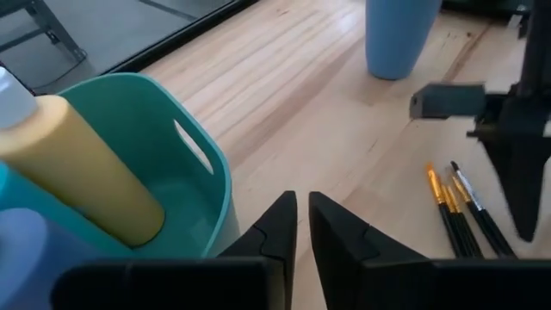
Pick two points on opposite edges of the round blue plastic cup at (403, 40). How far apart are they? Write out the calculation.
Actual size ≈ 6.4 cm
Edge pixels: (366, 40), (425, 40)
Size in pixels = 425 - 366 = 59 px
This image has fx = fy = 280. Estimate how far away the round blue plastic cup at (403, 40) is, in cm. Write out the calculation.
Distance from the camera = focal length × actual size / size in pixels = 280 × 6.4 / 59 = 30.4 cm
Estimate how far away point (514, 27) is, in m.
0.389
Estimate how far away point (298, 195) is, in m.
0.265
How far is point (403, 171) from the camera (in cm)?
26.6
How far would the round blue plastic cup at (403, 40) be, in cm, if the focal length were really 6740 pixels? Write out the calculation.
Distance from the camera = focal length × actual size / size in pixels = 6740 × 6.4 / 59 = 731.1 cm
